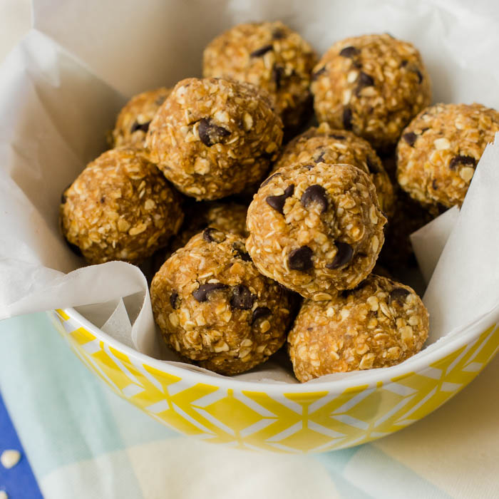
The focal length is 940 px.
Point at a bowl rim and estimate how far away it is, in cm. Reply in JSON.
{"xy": [294, 389], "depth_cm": 24.2}
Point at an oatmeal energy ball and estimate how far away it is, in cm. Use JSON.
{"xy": [219, 304], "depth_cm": 26.2}
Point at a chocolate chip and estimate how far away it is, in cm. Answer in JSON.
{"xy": [206, 290], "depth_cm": 26.3}
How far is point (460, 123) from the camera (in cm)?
28.5
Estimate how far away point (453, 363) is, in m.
0.253
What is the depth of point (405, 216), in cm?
31.6
